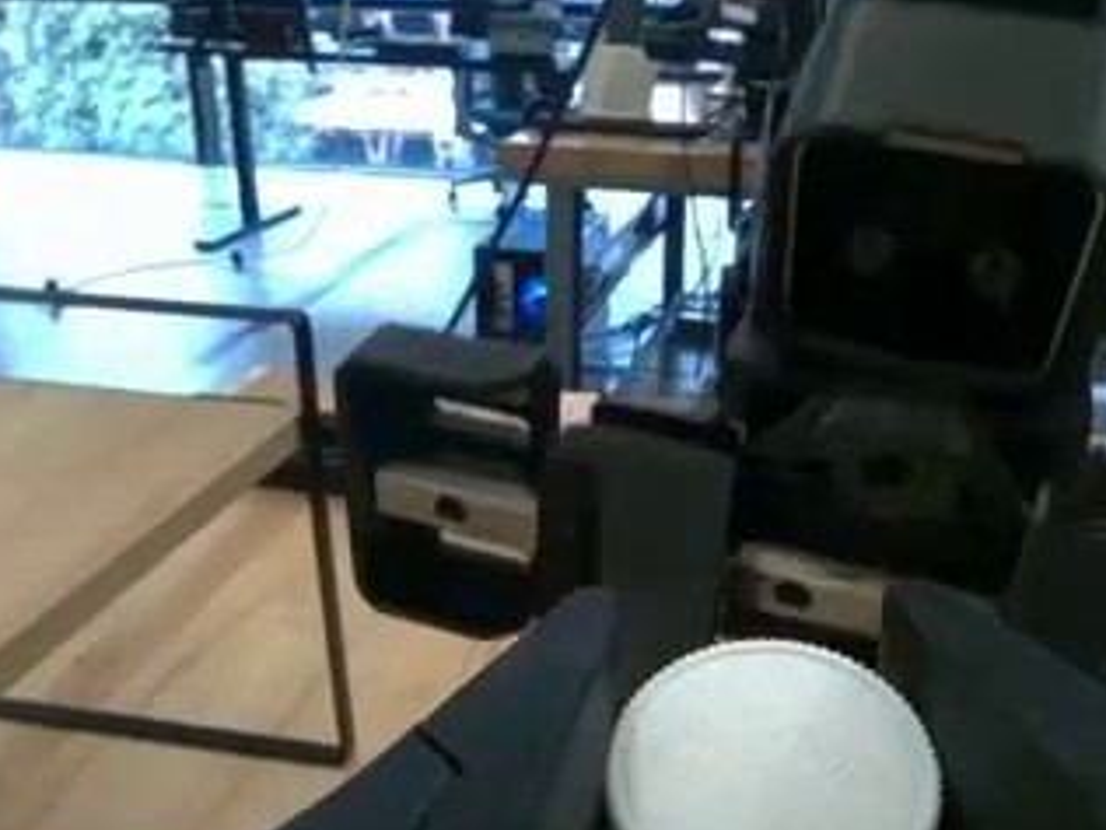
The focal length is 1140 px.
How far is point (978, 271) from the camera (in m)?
0.15
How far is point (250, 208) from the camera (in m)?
4.24
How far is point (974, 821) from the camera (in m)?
0.08
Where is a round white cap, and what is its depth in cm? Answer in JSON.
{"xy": [775, 768], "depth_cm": 8.7}
